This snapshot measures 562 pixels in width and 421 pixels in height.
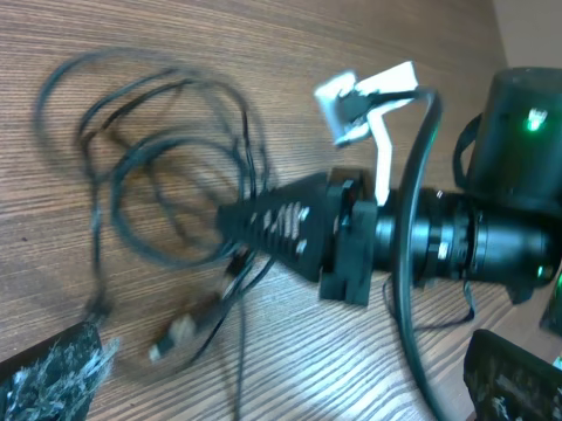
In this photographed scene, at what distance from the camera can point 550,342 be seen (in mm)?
670

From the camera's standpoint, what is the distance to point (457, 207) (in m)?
0.209

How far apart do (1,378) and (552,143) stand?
0.673ft

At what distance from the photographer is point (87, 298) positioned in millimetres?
234

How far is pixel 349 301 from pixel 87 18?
253 mm

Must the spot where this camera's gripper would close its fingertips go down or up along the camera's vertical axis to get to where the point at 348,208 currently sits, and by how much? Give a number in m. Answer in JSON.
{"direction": "up", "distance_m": 0.035}

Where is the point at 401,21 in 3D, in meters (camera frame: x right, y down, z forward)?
(0.163, -0.256, 0.509)

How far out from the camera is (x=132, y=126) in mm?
267

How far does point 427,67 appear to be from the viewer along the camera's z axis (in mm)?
536

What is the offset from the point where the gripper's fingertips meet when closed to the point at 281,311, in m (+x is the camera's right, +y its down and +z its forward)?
(0.000, 0.051, 0.225)

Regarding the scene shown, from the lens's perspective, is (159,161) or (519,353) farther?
(159,161)

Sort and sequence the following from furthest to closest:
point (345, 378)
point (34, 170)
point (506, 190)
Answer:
point (345, 378) > point (34, 170) > point (506, 190)

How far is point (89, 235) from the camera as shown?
240mm

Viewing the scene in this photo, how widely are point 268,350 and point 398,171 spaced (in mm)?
263

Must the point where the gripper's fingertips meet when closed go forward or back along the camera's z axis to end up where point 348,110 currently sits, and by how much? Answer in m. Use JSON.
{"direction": "forward", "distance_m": 0.110}

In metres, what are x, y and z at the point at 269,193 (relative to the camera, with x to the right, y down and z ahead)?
(-0.007, -0.010, 0.232)

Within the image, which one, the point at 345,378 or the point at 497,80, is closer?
the point at 497,80

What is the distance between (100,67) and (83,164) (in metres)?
0.070

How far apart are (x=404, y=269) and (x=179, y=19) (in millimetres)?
258

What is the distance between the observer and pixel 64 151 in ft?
0.783

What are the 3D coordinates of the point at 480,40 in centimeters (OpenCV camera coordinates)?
(35.6, -30.4, 66.4)

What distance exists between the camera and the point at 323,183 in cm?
21.7

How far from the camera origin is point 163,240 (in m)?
0.268

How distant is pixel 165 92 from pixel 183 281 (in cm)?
14.0

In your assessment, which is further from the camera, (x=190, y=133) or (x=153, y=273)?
(x=190, y=133)

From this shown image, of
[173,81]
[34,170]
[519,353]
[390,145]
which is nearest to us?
[519,353]

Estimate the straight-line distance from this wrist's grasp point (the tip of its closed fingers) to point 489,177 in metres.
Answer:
0.150
